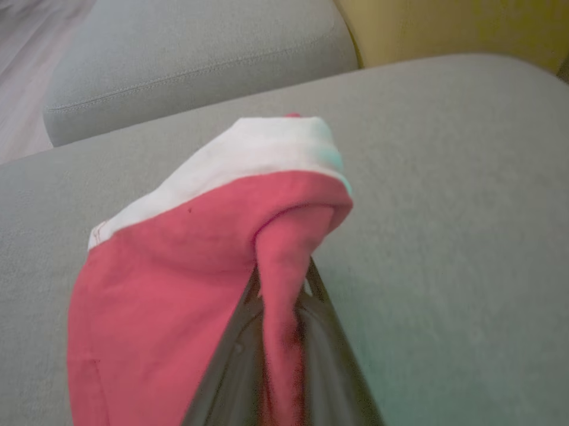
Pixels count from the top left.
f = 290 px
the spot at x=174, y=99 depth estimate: 47.9 cm
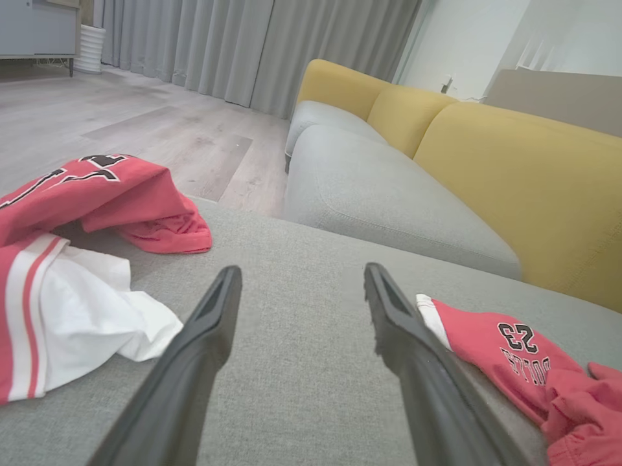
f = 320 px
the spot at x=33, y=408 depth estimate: 16.2 cm
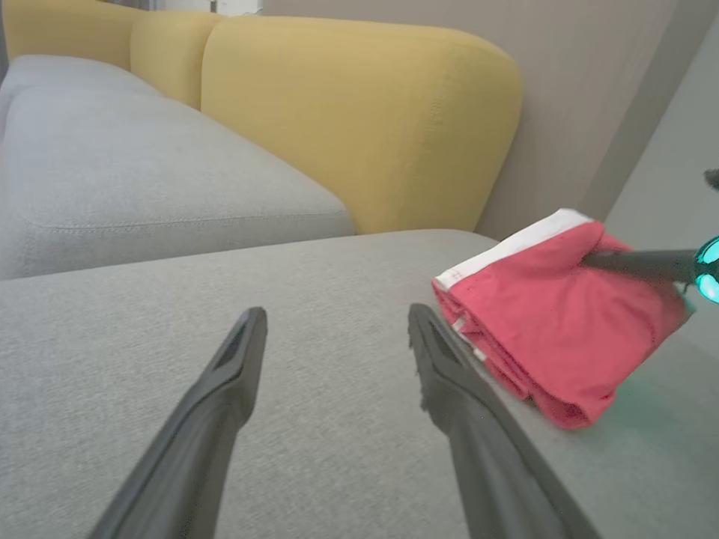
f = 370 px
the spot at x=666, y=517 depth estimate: 22.4 cm
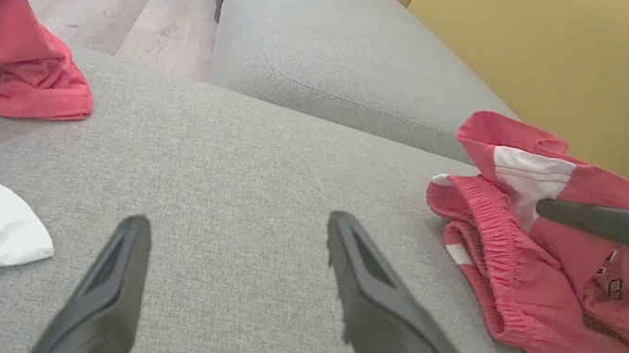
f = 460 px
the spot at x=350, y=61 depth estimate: 74.6 cm
